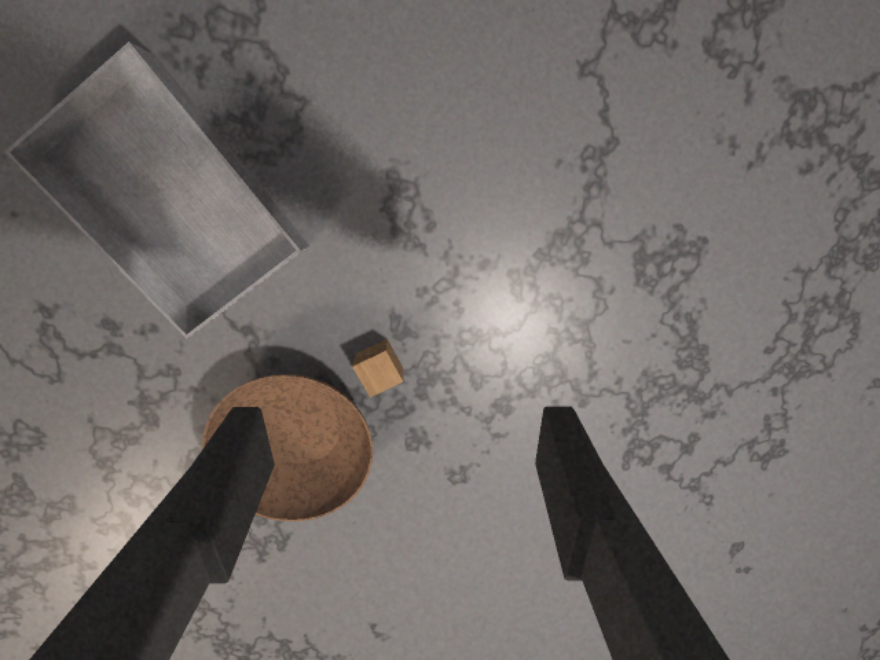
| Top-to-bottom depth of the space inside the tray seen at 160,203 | 2.3 cm |
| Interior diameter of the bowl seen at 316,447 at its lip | 10.0 cm |
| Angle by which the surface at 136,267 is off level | 90 degrees |
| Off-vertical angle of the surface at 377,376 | 90 degrees |
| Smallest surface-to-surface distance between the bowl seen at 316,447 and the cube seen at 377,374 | 1.0 cm |
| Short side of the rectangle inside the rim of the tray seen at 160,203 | 8.1 cm |
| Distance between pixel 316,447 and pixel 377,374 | 7.9 cm |
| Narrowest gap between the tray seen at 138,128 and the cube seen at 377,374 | 7.1 cm |
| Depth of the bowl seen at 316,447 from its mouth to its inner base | 2.8 cm |
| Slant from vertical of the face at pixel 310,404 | 89 degrees |
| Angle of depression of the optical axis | 72 degrees |
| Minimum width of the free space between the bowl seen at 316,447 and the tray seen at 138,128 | 3.9 cm |
